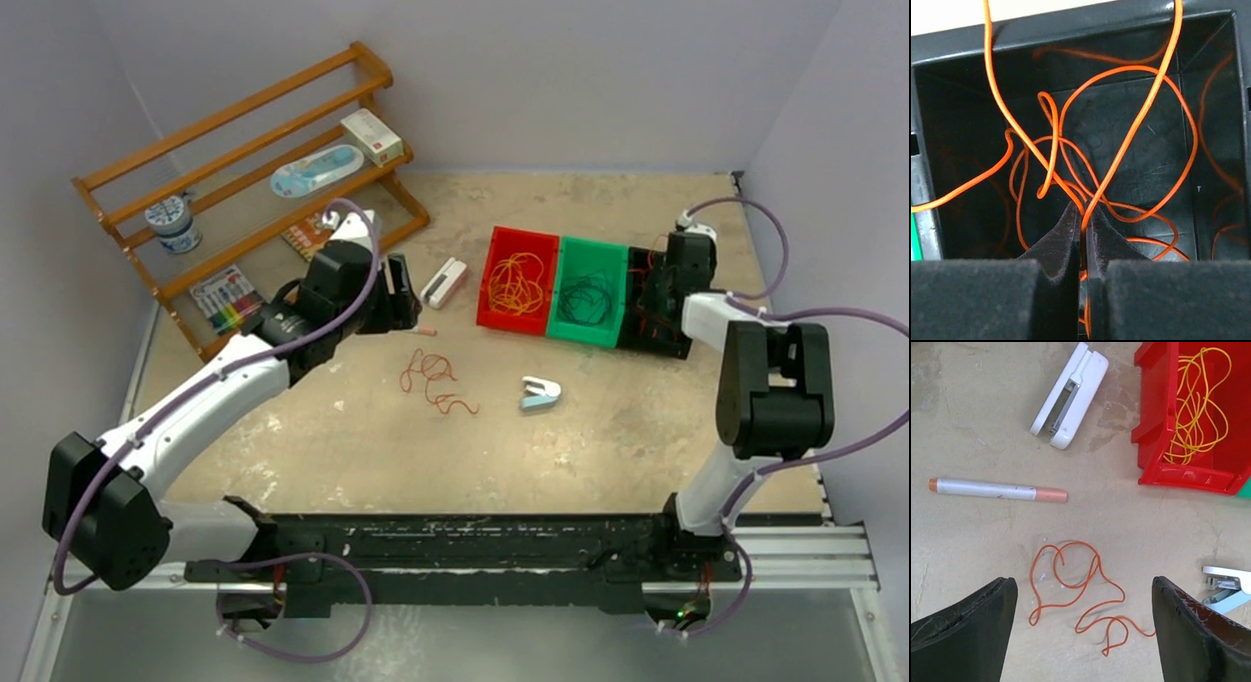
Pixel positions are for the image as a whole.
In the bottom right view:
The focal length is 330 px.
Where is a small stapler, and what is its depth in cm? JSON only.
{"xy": [1230, 585], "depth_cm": 37.5}
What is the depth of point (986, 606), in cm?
10.7
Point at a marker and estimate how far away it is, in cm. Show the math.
Location: (998, 490)
Endpoints: (928, 484), (1068, 498)
Size in the image = √((1068 - 928)² + (498 - 484)²) = 141 px
Real size ≈ 12.4 cm
Distance from the camera = focal length × real size / size in the image = 330 × 12.4 / 141 = 29.0 cm
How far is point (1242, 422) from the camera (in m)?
0.351
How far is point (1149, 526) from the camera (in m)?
0.364
